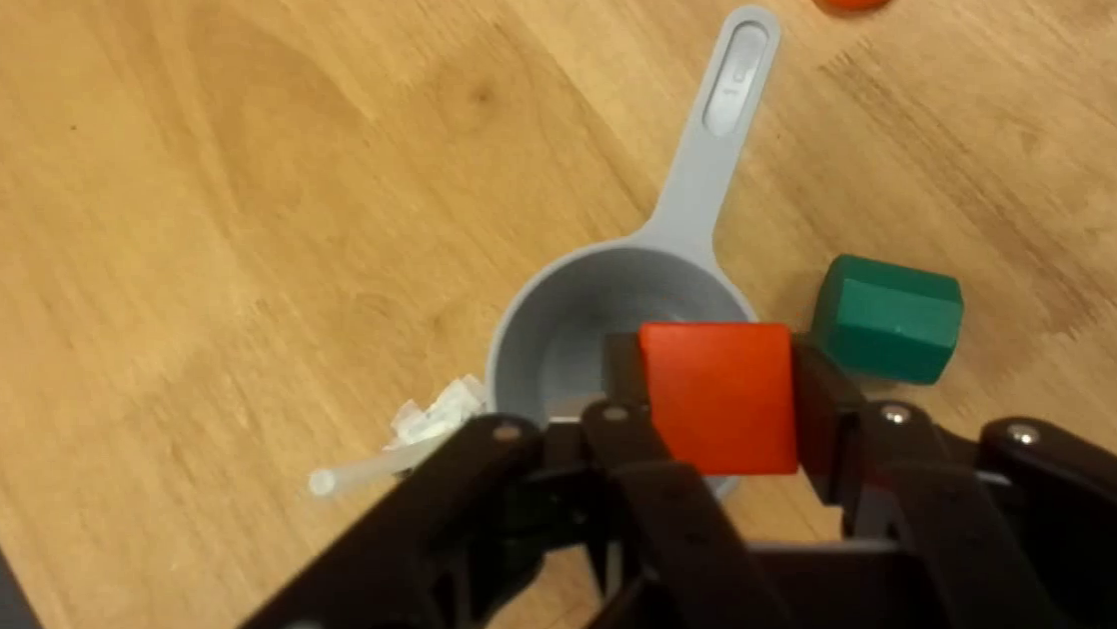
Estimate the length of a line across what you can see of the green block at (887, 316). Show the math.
Real size ≈ 3.7 cm
Endpoints: (875, 375), (898, 266)
Size in pixels = √((898 − 875)² + (375 − 266)²) = 111 px
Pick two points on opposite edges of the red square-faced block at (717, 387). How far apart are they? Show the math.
Real size ≈ 3.3 cm
Endpoints: (716, 323), (720, 474)
Size in pixels = √((720 − 716)² + (474 − 323)²) = 151 px
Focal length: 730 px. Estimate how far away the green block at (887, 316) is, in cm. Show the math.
Distance = focal length × real size ÷ size in pixels = 730 × 3.7 ÷ 111 = 24.3 cm
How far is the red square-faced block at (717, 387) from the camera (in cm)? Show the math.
Distance = focal length × real size ÷ size in pixels = 730 × 3.3 ÷ 151 = 16.0 cm
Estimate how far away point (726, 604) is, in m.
0.07
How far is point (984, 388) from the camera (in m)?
0.26
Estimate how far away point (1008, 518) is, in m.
0.12
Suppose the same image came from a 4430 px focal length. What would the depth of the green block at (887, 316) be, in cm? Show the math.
Distance = focal length × real size ÷ size in pixels = 4430 × 3.7 ÷ 111 = 147.7 cm
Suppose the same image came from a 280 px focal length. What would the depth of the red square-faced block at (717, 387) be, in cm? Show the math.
Distance = focal length × real size ÷ size in pixels = 280 × 3.3 ÷ 151 = 6.1 cm
